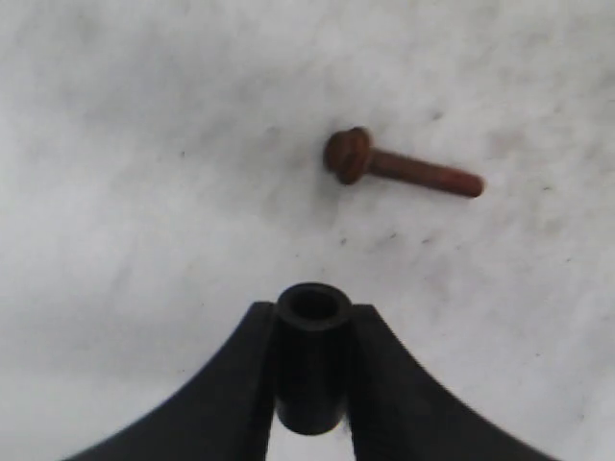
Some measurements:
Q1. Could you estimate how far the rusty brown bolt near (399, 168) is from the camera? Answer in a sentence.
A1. It's roughly 0.176 m from the lens.

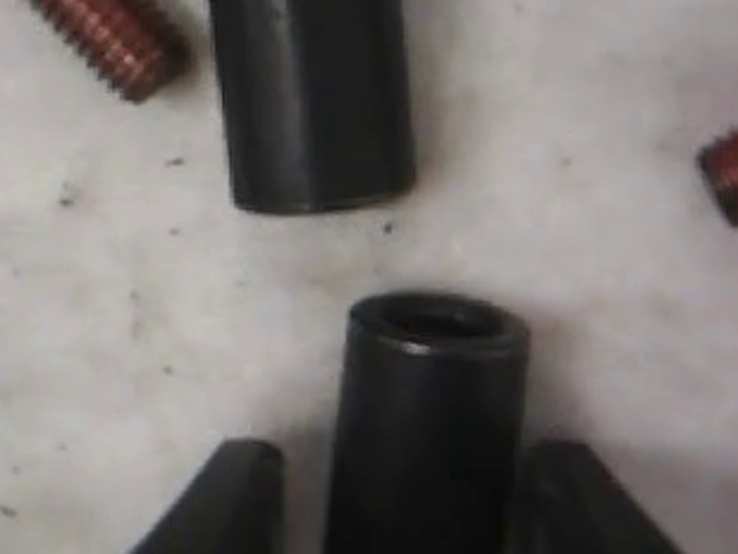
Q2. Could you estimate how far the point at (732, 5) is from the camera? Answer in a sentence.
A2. It's roughly 0.107 m from the lens.

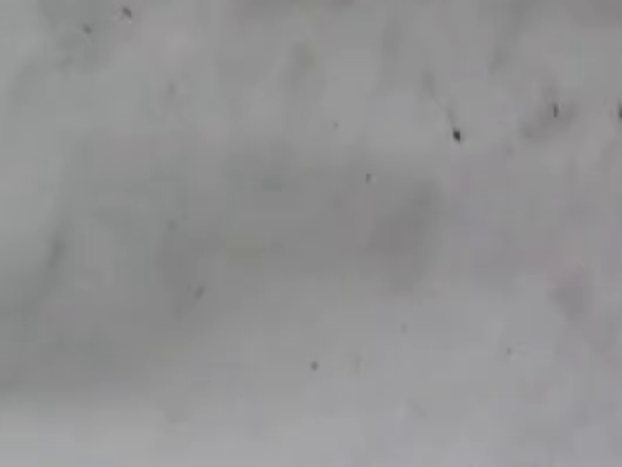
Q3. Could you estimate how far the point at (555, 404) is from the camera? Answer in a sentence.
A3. It's roughly 0.258 m from the lens.

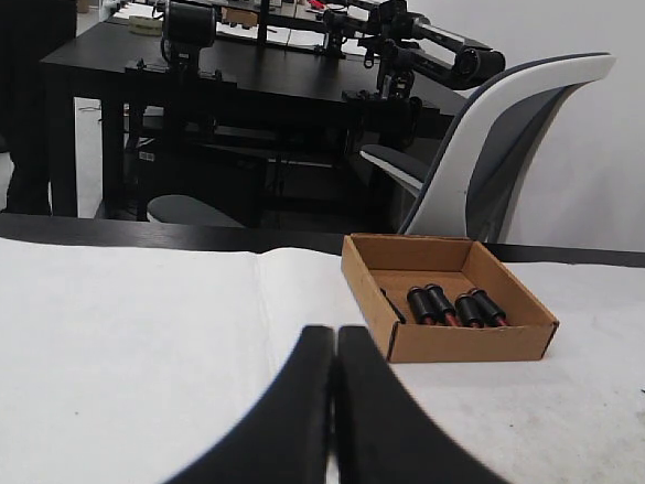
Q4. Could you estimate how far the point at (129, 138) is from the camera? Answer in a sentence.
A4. It's roughly 1.978 m from the lens.

